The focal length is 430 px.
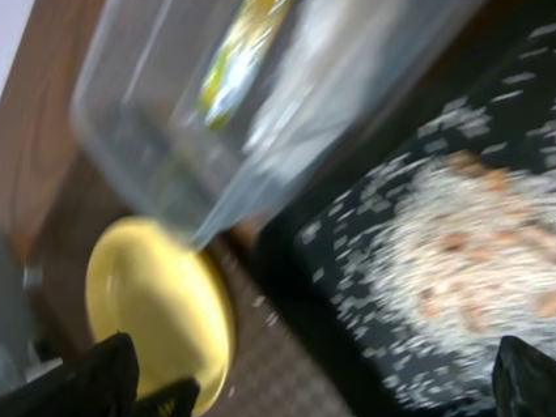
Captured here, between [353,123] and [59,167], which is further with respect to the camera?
[59,167]

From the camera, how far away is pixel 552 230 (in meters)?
0.218

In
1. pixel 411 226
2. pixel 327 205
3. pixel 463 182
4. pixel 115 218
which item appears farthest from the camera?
pixel 115 218

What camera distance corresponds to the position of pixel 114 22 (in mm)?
249

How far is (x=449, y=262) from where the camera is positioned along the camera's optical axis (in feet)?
0.825

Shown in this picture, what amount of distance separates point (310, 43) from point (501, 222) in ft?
0.510

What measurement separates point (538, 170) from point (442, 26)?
0.096 meters

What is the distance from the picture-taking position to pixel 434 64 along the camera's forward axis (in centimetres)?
23.8

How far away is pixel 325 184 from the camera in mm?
284

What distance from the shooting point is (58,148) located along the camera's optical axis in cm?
46.9

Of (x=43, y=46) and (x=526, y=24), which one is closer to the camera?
(x=526, y=24)

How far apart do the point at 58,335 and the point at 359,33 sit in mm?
482

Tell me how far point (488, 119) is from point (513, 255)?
0.078 metres

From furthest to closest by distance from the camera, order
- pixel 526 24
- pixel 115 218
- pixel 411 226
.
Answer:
1. pixel 115 218
2. pixel 411 226
3. pixel 526 24

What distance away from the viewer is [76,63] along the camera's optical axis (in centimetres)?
42.9

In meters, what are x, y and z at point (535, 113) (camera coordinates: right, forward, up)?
(0.138, 0.216, 0.051)

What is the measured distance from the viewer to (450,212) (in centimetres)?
24.7

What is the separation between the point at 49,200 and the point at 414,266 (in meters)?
0.414

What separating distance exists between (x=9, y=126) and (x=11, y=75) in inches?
2.30

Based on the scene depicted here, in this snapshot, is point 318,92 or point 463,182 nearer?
point 463,182

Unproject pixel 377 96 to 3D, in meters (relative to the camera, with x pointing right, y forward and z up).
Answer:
(0.062, 0.258, 0.069)

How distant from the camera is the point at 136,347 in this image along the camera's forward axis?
1.422 ft

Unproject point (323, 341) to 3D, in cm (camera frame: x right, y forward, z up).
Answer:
(3.2, 28.9, -9.2)
